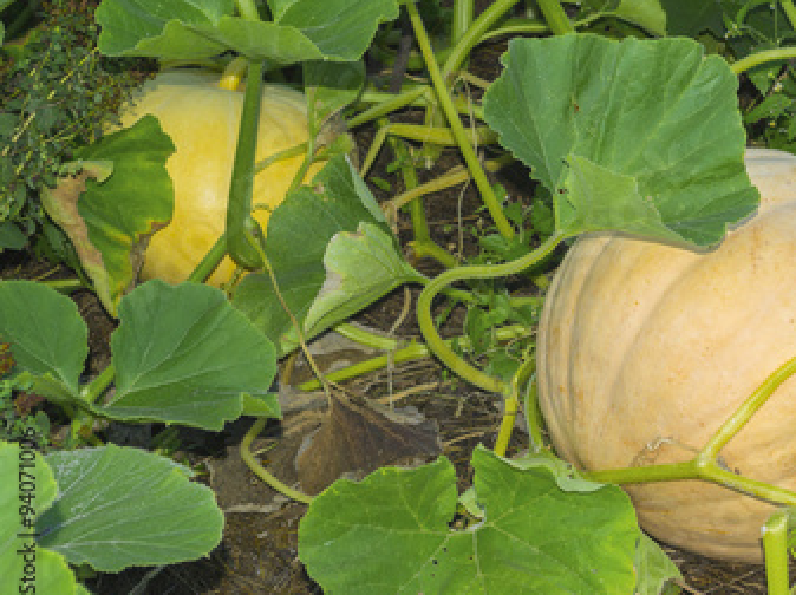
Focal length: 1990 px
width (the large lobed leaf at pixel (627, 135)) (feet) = 0.7
